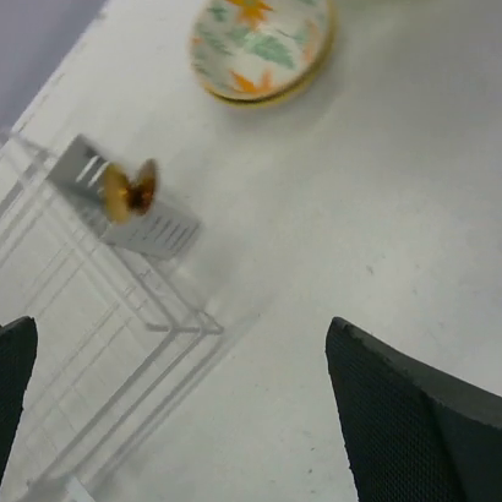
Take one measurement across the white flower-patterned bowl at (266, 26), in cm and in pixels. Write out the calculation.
Physical span ≈ 12.2 cm
Edges: (191, 37), (332, 37)
Span in the image = 332 - 191 = 141 px
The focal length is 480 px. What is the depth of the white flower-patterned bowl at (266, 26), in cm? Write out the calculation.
Depth = focal length × physical span / span in the image = 480 × 12.2 / 141 = 41.5 cm
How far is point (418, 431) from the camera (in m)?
0.089
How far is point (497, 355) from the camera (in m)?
0.345
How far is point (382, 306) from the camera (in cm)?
38.2
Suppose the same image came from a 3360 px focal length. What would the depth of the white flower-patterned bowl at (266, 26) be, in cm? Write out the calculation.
Depth = focal length × physical span / span in the image = 3360 × 12.2 / 141 = 290.7 cm
